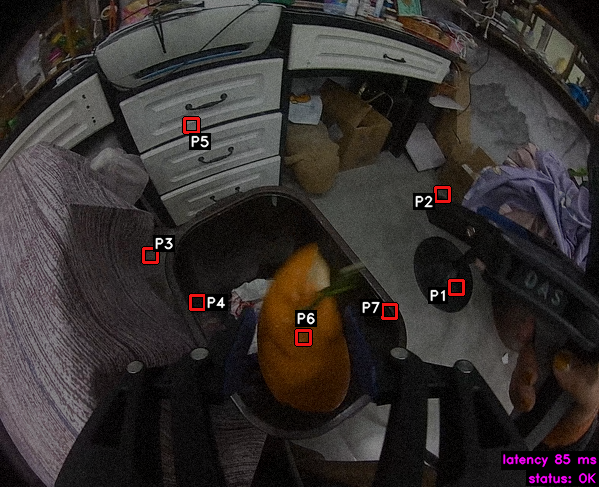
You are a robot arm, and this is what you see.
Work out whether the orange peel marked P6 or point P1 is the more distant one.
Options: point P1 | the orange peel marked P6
point P1

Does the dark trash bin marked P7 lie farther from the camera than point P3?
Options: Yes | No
No

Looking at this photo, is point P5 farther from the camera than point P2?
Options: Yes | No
No

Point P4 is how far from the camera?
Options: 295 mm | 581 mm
295 mm

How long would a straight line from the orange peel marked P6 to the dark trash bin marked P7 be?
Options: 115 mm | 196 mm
196 mm

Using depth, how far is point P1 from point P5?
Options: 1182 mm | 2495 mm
1182 mm

